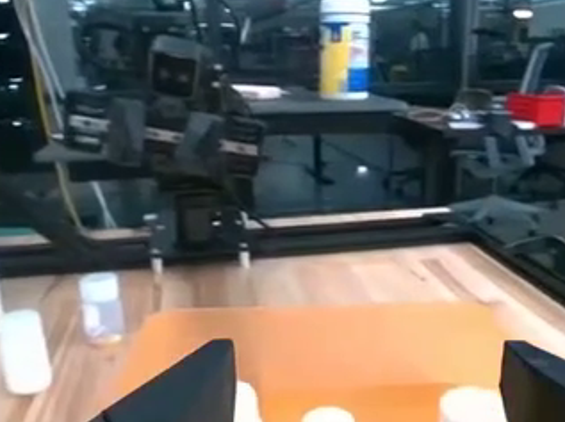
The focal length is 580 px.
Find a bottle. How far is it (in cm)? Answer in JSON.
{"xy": [104, 326], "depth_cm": 53.5}
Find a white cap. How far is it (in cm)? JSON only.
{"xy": [100, 282], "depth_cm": 52.9}
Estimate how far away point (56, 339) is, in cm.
54.4
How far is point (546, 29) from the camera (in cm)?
373.2
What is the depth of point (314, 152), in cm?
358.7
